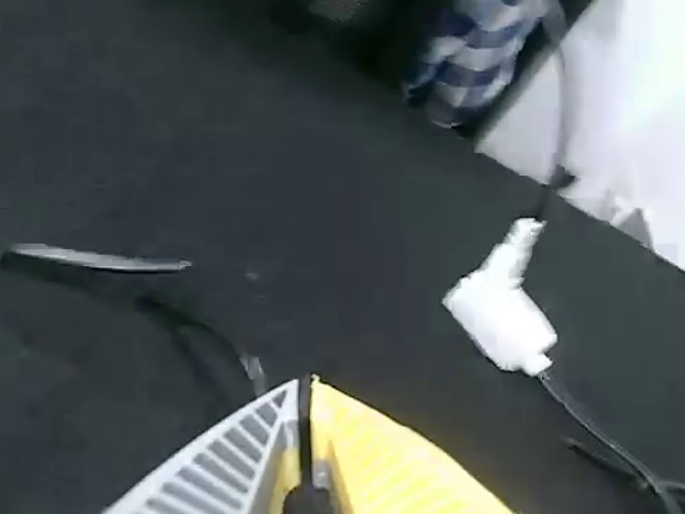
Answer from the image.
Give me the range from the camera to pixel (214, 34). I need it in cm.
38.8 cm or so.

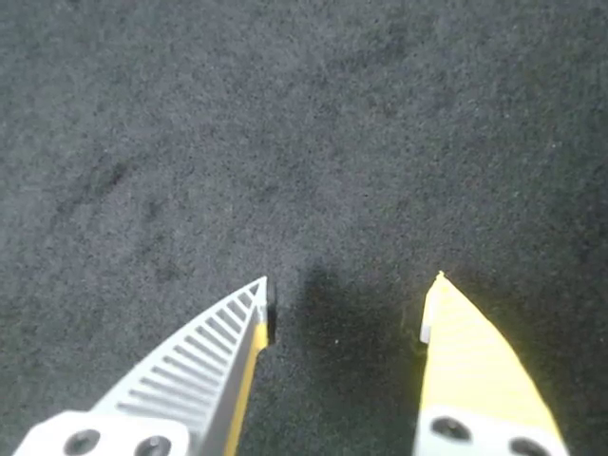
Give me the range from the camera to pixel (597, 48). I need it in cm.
12.9 cm or so.

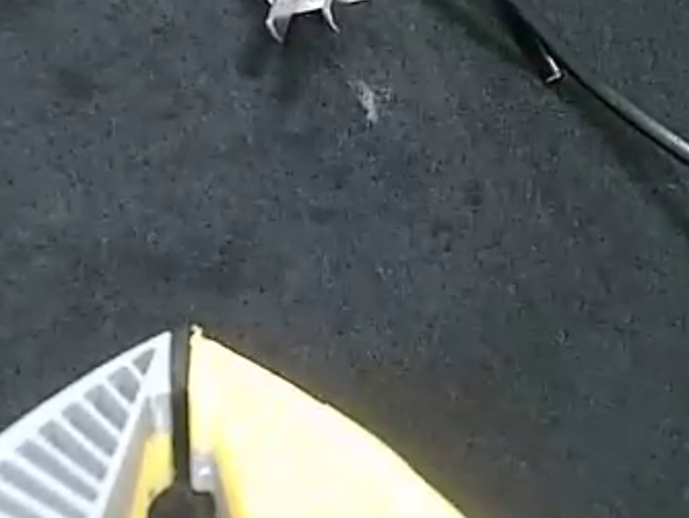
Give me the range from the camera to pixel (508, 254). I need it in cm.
21.0 cm or so.

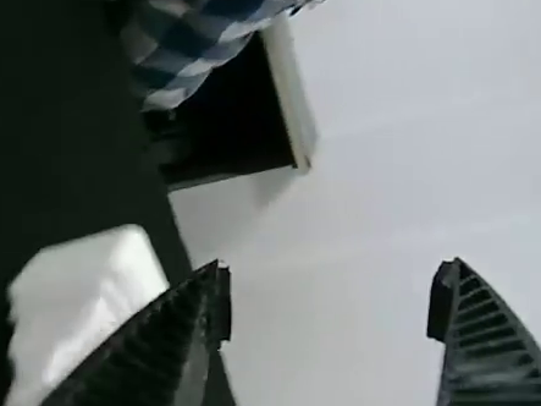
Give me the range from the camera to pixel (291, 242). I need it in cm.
101.0 cm or so.

